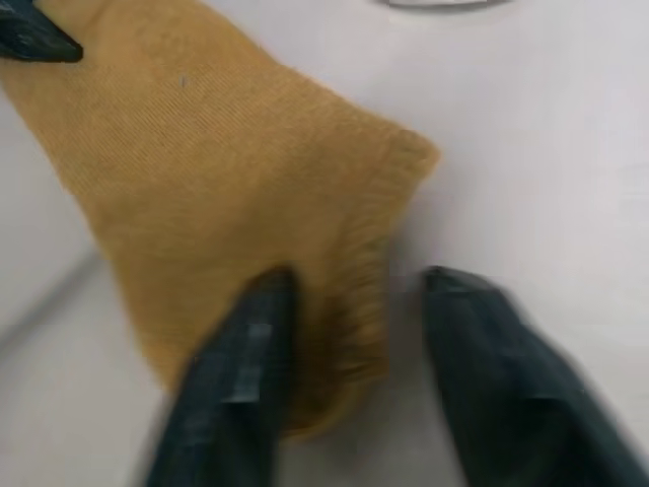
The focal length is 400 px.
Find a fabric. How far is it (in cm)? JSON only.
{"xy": [215, 169], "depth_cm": 11.0}
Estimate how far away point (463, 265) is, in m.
0.102
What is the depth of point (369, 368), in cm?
8.1
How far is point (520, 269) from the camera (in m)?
0.101
